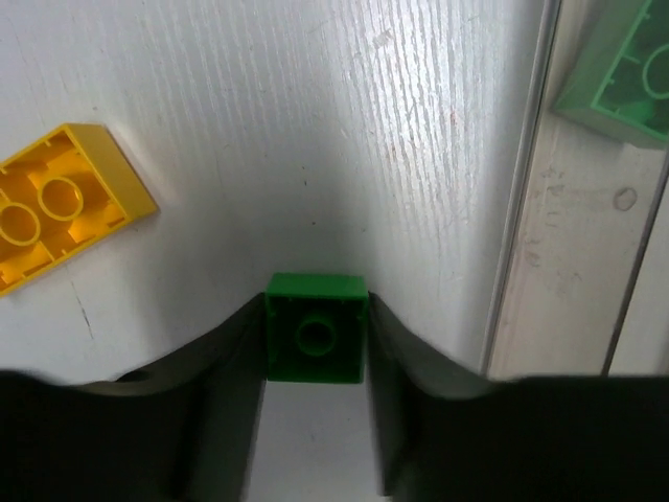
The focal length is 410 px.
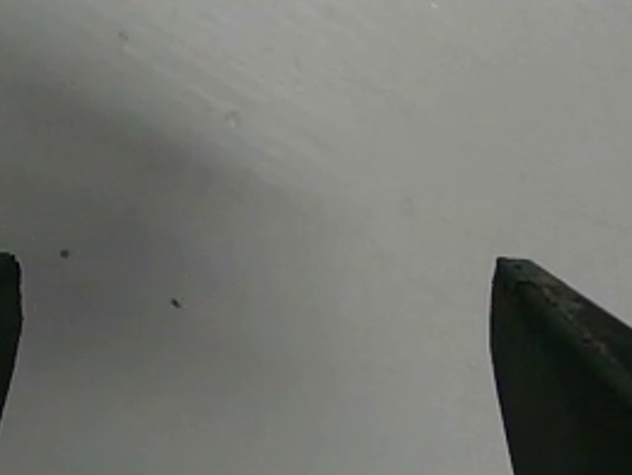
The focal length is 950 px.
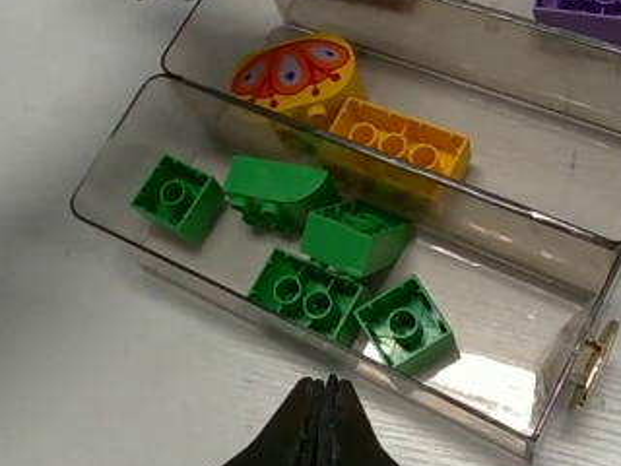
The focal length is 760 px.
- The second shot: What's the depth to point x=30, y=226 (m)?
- 0.241 meters
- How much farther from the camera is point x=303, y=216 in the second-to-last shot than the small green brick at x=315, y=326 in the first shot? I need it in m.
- 0.122 meters
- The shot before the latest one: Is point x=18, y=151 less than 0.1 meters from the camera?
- Nope
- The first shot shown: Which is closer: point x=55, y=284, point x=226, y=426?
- Point x=226, y=426
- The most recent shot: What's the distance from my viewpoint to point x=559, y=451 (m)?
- 0.305 meters
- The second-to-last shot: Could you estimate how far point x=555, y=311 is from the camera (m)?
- 0.119 meters
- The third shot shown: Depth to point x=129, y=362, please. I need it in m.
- 0.376 meters
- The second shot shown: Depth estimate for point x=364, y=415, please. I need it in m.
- 0.283 meters
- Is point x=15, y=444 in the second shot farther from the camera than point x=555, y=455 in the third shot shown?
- Nope
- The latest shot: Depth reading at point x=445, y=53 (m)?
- 0.383 meters
